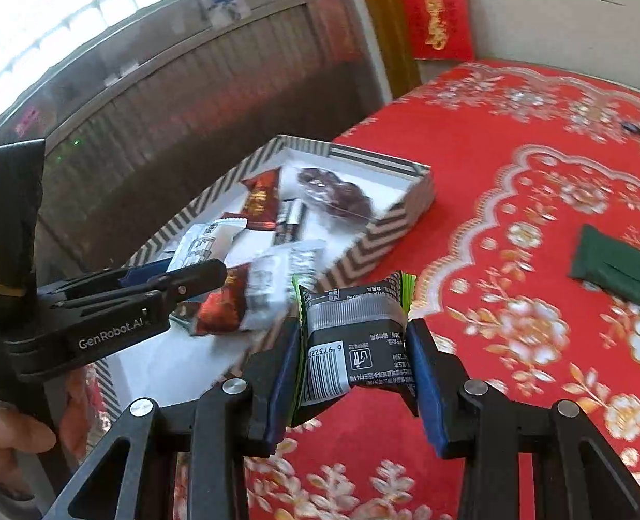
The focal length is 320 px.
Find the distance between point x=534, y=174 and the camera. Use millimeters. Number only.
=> 244
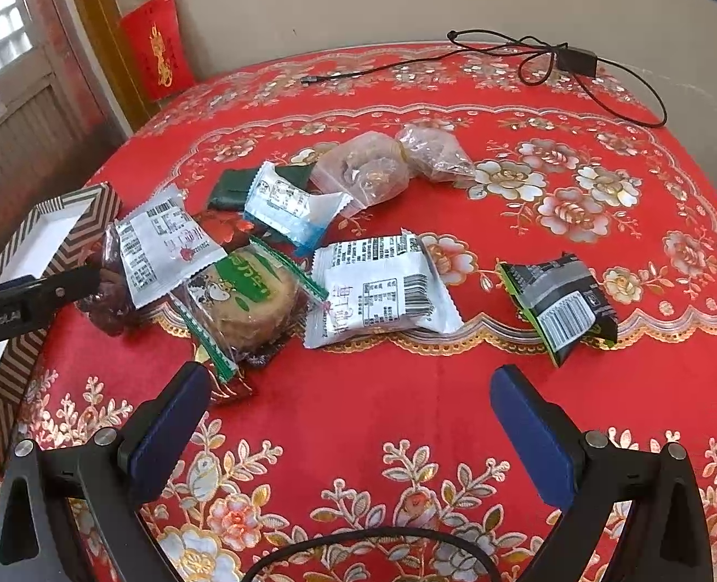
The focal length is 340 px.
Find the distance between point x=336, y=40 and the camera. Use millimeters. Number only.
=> 525
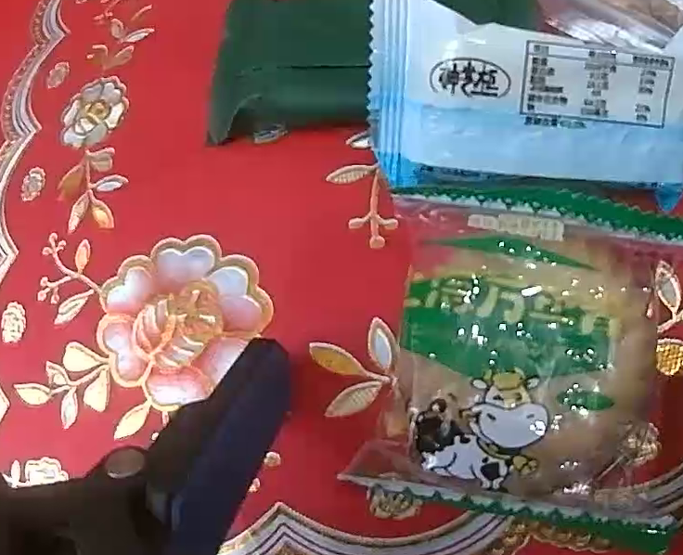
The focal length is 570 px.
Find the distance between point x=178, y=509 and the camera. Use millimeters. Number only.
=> 77
